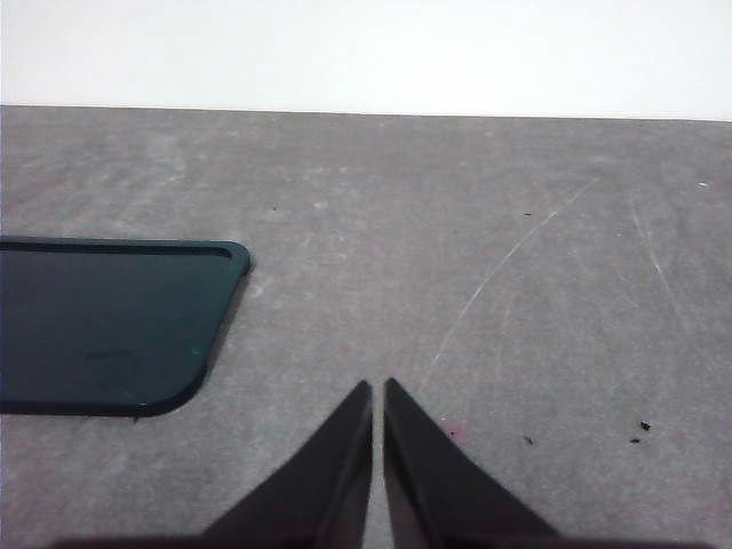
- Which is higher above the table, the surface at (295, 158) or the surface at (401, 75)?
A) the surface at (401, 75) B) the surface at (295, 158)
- A) the surface at (401, 75)
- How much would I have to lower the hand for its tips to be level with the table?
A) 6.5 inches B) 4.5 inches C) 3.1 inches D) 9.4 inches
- B) 4.5 inches
